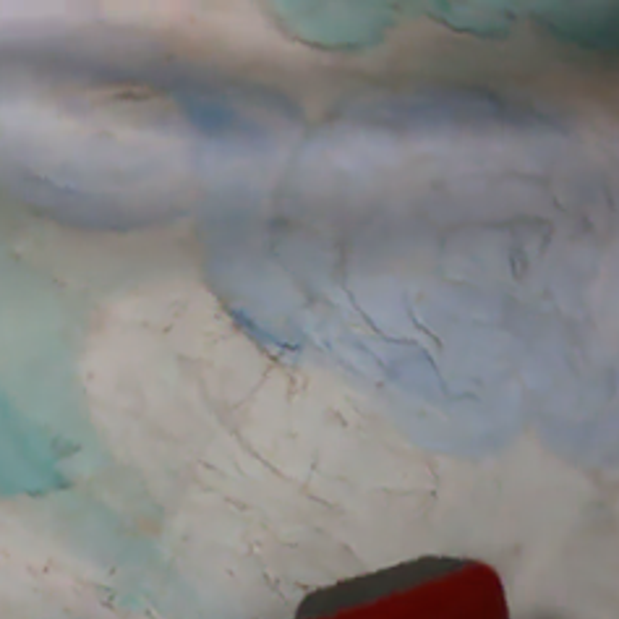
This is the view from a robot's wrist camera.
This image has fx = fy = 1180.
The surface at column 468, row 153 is 16 mm above the tabletop.
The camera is 290 mm above the tabletop.
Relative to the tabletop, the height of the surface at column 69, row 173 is 19 mm.
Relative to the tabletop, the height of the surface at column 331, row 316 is 0 mm.
